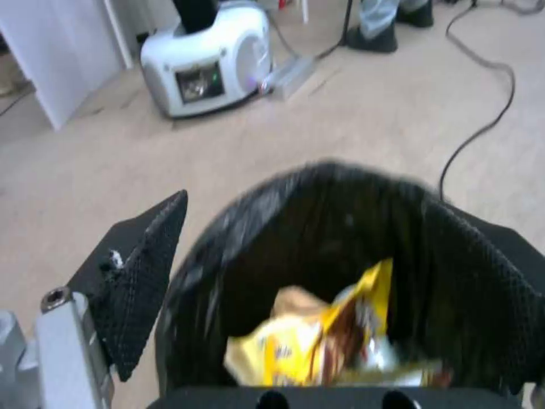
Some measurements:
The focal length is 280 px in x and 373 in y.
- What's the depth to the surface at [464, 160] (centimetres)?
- 65.3 cm
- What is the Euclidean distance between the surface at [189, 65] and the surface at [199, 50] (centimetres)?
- 5.1 cm
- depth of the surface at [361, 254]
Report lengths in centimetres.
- 30.7 cm
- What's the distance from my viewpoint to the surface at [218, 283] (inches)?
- 10.3 in
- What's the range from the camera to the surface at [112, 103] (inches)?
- 53.4 in
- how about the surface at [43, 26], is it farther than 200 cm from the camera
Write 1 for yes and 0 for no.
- 0
